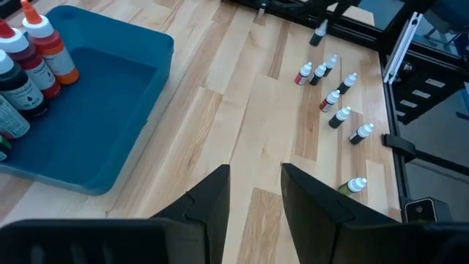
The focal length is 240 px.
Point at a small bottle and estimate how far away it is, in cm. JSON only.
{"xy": [363, 131], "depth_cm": 39.0}
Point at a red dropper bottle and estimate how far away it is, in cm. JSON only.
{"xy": [22, 51], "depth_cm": 28.0}
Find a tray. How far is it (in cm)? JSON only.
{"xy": [69, 155], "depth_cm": 31.0}
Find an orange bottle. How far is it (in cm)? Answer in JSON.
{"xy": [45, 37], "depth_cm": 29.7}
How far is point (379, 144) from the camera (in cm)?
42.9
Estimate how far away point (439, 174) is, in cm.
156.9
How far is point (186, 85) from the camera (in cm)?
41.2
